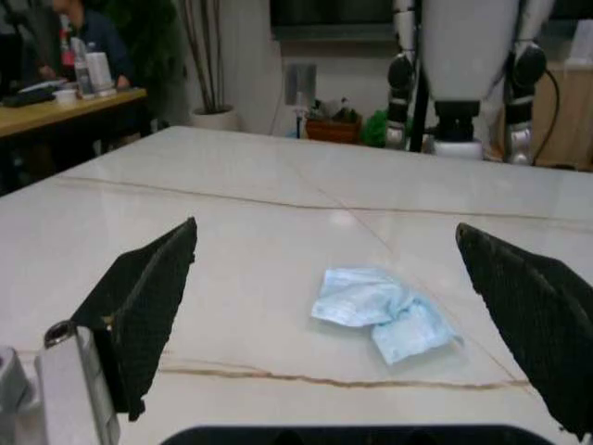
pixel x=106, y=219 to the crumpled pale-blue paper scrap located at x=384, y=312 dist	478 mm
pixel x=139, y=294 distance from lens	80 mm
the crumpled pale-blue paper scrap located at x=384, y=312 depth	317 mm
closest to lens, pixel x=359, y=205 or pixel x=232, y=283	Pixel x=232, y=283
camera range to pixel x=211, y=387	279 mm
